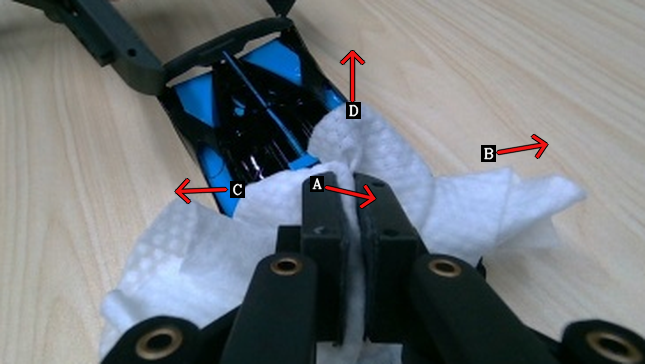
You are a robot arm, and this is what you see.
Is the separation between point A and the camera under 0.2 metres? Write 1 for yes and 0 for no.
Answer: 1
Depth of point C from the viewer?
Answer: 0.162 metres
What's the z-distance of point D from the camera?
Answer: 0.206 metres
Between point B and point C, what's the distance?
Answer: 0.153 metres
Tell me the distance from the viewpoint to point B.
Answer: 0.158 metres
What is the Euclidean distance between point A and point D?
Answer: 0.138 metres
